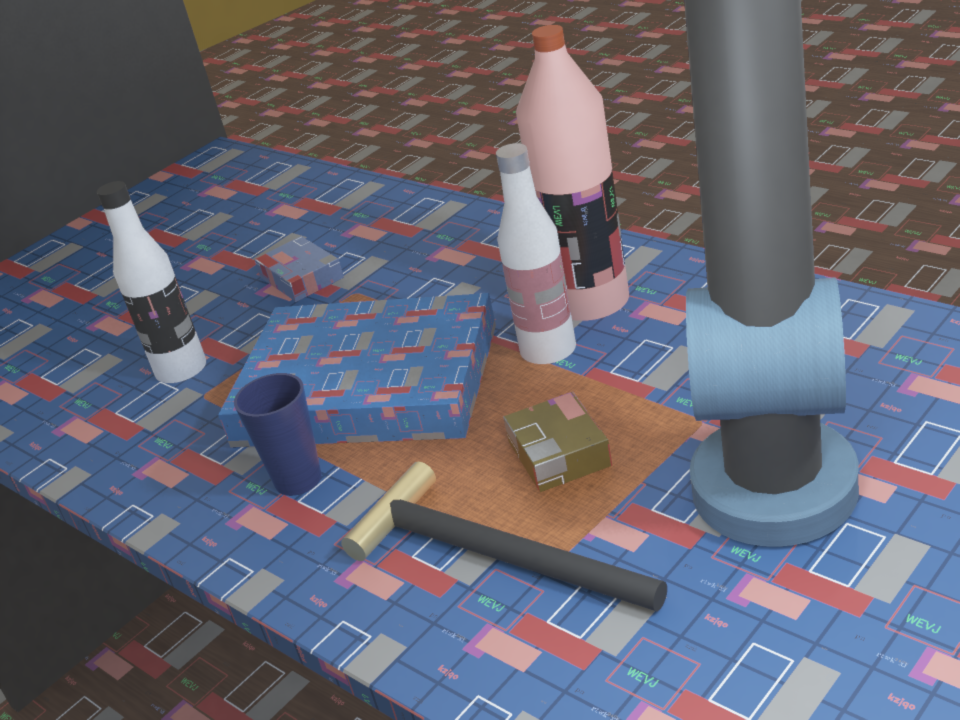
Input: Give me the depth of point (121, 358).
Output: Roughly 1.48m
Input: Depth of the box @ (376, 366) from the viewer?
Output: Roughly 1.28m
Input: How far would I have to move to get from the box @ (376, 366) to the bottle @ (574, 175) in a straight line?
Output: Roughly 0.28m
